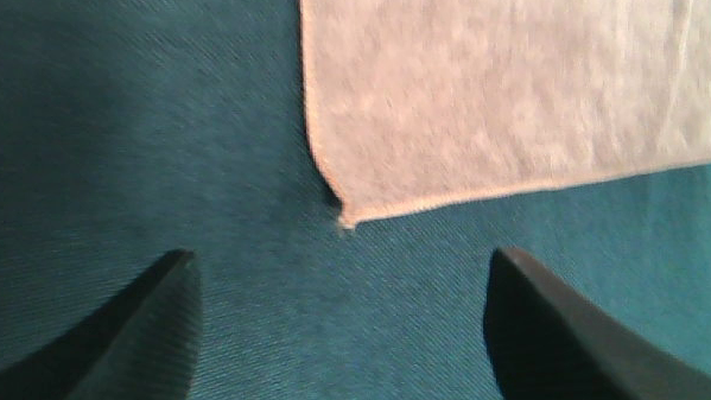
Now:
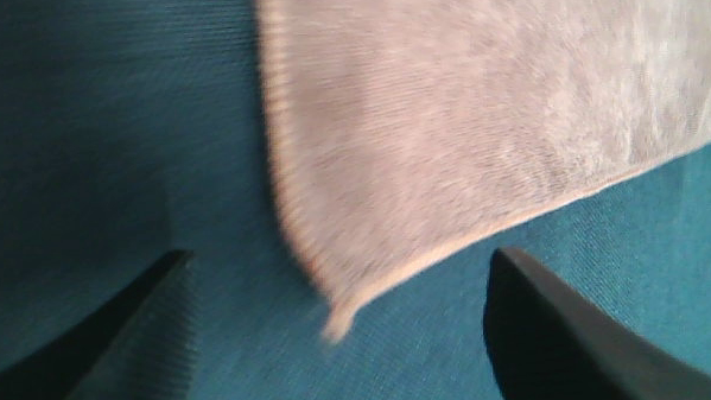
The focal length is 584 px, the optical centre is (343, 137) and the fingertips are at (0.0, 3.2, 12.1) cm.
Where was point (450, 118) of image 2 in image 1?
[435, 104]
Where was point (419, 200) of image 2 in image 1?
[411, 159]
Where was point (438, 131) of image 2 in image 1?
[425, 112]
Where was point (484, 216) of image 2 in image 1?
[464, 183]
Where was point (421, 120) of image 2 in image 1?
[412, 102]
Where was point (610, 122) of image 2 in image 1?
[572, 131]
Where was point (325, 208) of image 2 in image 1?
[341, 148]
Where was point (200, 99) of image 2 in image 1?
[251, 64]
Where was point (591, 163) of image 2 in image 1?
[556, 160]
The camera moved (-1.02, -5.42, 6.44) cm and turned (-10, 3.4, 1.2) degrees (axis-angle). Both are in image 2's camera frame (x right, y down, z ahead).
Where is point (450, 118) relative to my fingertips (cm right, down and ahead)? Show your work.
Same point in image 1: (435, 104)
Lens distortion: small
Corrected for the turn = (435, 104) rotated by (10, -3.4, -1.2) degrees = (400, -1)
Shift in y = -1 - 118 = -119 px
Pixels from centre = -1 - 137 = -138 px
Depth = (focal length · move down - pixels from centre · move ahead) / shift = (584 · (-5.42) - (-138) · 6.44) / (-119) = (-3165.28 - (-888.72)) / (-119) = -2276.56 / (-119) = 19.1 cm
Right of the camera = (x - centre x) · depth / focal length = (450 - 343) · 19.1 / 584 = 3.5 cm
Down from the camera = (y - centre y) · depth / focal length = (118 - 137) · 19.1 / 584 = -0.6 cm
Offset = (right, down, depth) - fingertips = (3.5, -0.6, 19.1) - (0.0, 3.2, 12.1) = (3.5, -3.8, 7.0) cm
Would the fingertips close on that exact spot? no
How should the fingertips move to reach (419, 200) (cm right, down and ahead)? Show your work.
Same point in image 1: (411, 159)
Lens distortion: small
Corrected for the turn = (411, 159) rotated by (10, -3.4, -1.2) degrees = (376, 56)
Shift in y = 56 - 200 = -144 px
Pixels from centre = 56 - 137 = -81 px
Depth = (focal length · move down - pixels from centre · move ahead) / shift = (584 · (-5.42) - (-81) · 6.44) / (-144) = (-3165.28 - (-521.64)) / (-144) = -2643.64 / (-144) = 18.4 cm
Right of the camera = (x - centre x) · depth / focal length = (419 - 343) · 18.4 / 584 = 2.4 cm
Down from the camera = (y - centre y) · depth / focal length = (200 - 137) · 18.4 / 584 = 2.0 cm
Offset = (right, down, depth) - fingertips = (2.4, 2.0, 18.4) - (0.0, 3.2, 12.1) = (2.4, -1.2, 6.3) cm
Would the fingertips close on that exact spot? no
